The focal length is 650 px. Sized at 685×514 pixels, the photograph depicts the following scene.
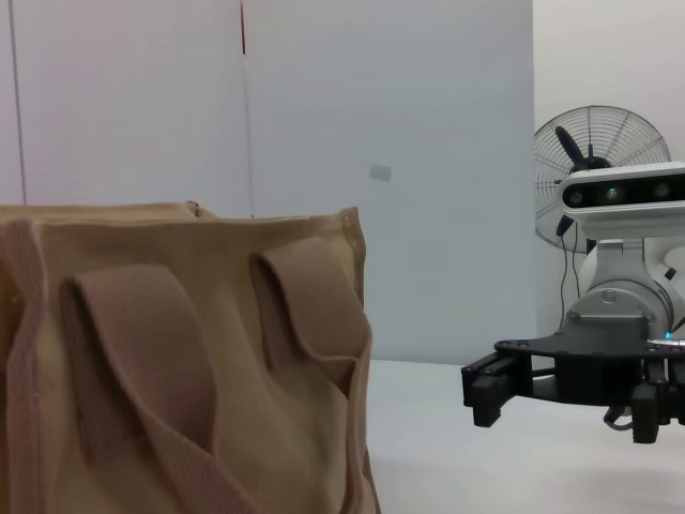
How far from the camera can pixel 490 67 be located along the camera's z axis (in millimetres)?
894

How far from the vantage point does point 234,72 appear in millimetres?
1015

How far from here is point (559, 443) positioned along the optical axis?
1.986ft

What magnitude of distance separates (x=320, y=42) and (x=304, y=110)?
0.103 m

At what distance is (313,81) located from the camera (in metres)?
0.995

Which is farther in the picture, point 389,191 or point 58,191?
point 389,191

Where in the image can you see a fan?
(599, 161)

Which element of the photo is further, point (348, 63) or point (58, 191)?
point (348, 63)

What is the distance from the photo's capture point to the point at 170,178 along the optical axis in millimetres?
816

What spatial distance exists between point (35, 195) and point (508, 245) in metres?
0.596

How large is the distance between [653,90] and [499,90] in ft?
3.061

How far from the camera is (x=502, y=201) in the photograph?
0.902 metres

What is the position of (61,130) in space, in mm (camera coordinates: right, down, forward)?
(-272, -129, 654)

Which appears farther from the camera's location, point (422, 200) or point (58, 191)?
point (422, 200)

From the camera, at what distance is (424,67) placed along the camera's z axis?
3.058ft

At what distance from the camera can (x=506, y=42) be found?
2.903 feet

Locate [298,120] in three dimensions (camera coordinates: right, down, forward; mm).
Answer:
(-58, -216, 1009)

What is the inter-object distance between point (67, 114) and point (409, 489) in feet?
1.601
